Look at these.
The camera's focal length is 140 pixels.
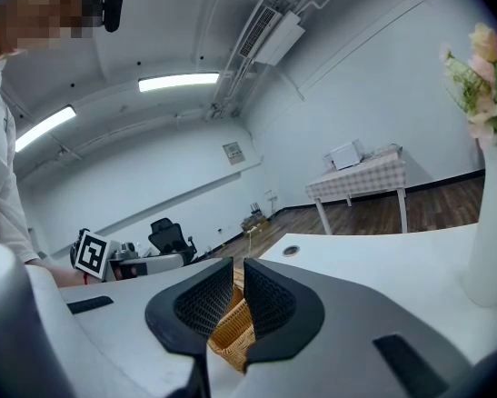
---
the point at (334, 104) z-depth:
1.69m
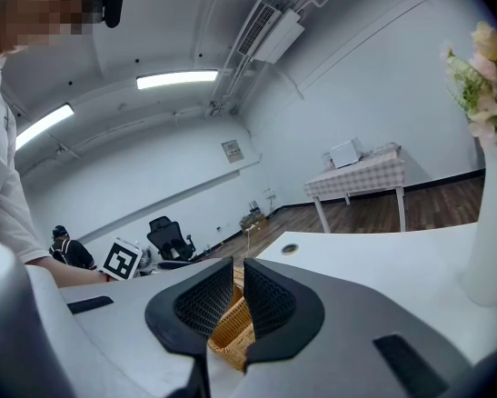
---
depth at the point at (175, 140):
2.59m
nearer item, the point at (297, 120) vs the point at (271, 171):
the point at (297, 120)
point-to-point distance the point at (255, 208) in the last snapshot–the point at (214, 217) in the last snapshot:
1.01m
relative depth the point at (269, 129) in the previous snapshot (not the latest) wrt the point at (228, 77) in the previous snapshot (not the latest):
0.82m
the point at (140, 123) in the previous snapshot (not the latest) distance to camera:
1.93m
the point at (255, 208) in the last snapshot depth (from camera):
3.30m
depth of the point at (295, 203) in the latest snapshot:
3.27m
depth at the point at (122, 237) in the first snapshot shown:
2.02m
